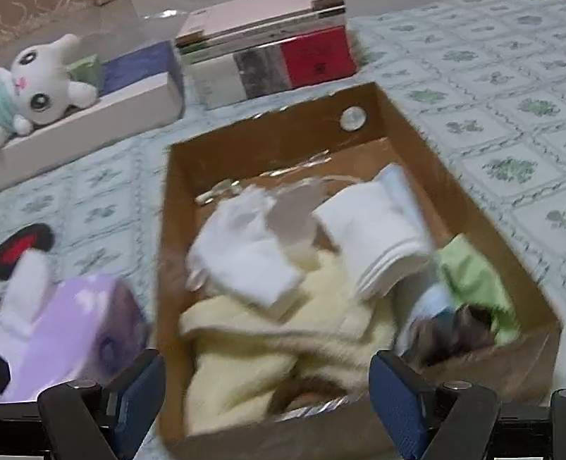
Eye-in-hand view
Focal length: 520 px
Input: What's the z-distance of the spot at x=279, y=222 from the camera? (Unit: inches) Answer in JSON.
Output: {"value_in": 14.6}
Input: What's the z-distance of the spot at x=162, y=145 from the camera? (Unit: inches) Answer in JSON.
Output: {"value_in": 25.9}
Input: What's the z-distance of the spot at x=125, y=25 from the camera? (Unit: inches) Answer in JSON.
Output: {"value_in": 53.9}
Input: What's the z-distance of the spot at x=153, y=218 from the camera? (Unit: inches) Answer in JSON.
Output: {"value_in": 21.0}
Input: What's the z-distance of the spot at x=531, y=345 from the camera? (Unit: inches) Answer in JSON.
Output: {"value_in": 9.4}
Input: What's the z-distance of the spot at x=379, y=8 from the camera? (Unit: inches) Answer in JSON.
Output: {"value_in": 36.5}
